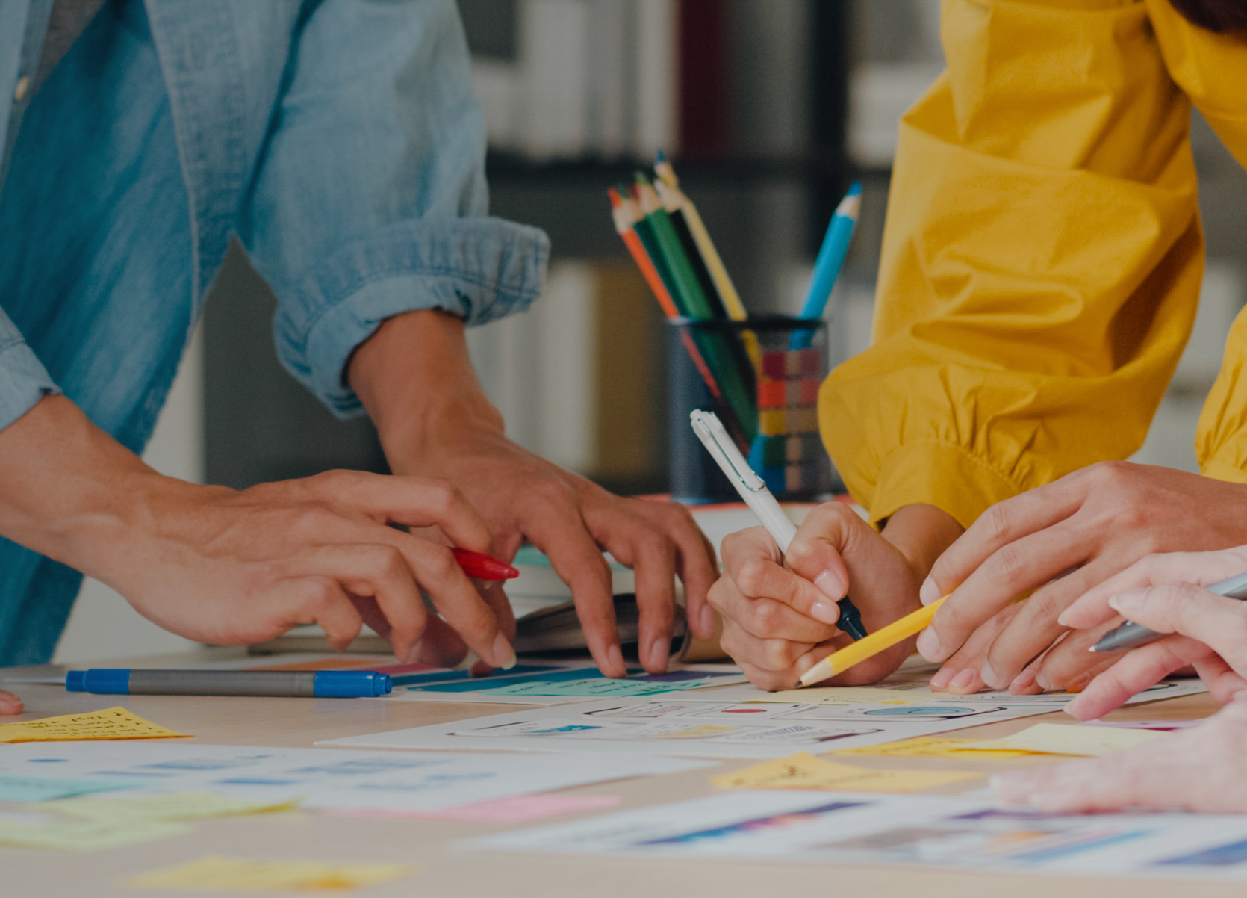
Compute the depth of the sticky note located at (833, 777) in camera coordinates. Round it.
~70 centimeters

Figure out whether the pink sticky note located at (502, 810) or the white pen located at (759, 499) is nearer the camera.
the pink sticky note

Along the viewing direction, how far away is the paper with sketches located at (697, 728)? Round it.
~82 centimeters

